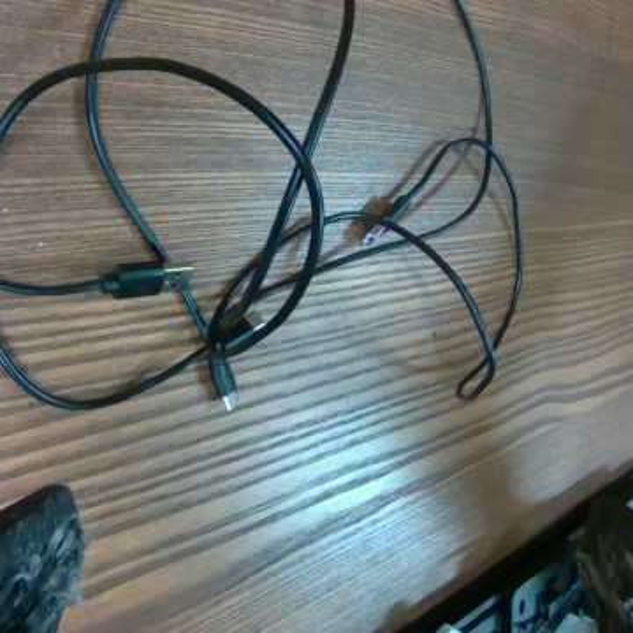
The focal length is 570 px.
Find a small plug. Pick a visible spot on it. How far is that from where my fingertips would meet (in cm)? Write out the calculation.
Where the fingertips would meet: pixel (333, 519), depth ≈ 9.5 cm
Small plug: pixel (139, 280), depth ≈ 21.5 cm
Ahead = object depth - fingertip depth = 21.5 - 9.5 = 12.0 cm
Right of the fingertips ≈ -7.4 cm
Down from the fingertips ≈ -4.8 cm
Straight-line distance = √(ahead² + right² + down²) = √(12.0² + (-7.4)² + (-4.8)²) = 14.9 cm
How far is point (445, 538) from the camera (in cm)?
36.1
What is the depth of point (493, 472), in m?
0.384
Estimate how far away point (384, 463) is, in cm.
31.9
